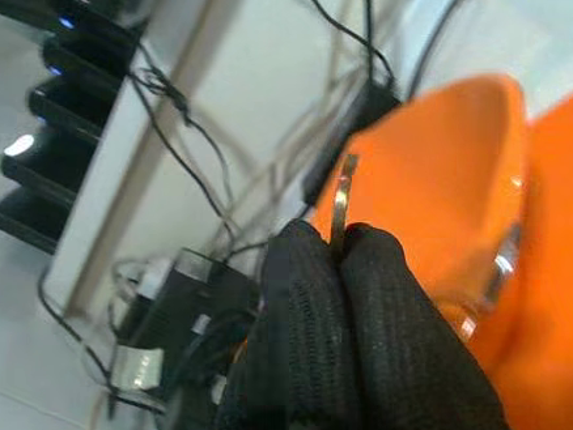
Question: The surface at column 298, row 390 or the surface at column 62, row 81, which one's closer?
Answer: the surface at column 298, row 390

Question: the surface at column 251, row 348 vs the surface at column 194, row 75, which is further away
Answer: the surface at column 194, row 75

Question: How far away from the viewer does the surface at column 18, row 204 sit?
Answer: ~72.6 cm

Question: Depth check: is the surface at column 564, row 123 in front of the surface at column 189, row 96 from the camera's point of view? (Y/N)
Answer: Y

